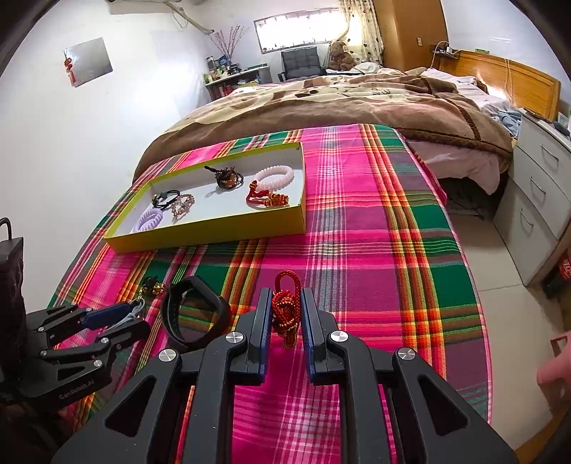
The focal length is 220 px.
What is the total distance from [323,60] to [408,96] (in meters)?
1.93

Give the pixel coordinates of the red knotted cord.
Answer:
(286, 311)

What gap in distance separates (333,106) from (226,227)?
0.75 metres

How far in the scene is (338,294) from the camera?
15.4 cm

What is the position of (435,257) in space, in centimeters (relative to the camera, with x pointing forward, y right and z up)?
(15.1, 12.6, -1.4)

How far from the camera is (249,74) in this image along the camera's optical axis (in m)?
2.10

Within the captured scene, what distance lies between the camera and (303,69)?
201.9cm

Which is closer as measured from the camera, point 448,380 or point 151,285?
point 448,380

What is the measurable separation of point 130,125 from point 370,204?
6.229 ft

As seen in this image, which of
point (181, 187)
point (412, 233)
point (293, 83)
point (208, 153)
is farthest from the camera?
point (293, 83)

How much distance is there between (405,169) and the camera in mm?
243

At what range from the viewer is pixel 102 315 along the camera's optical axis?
14.4cm

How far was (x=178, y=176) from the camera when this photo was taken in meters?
0.33

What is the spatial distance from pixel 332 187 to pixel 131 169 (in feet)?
5.71

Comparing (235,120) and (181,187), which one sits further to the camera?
(235,120)

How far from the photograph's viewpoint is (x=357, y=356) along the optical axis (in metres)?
0.06

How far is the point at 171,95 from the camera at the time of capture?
161.9 centimetres

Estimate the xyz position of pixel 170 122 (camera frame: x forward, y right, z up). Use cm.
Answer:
(169.4, -109.4, 113.4)
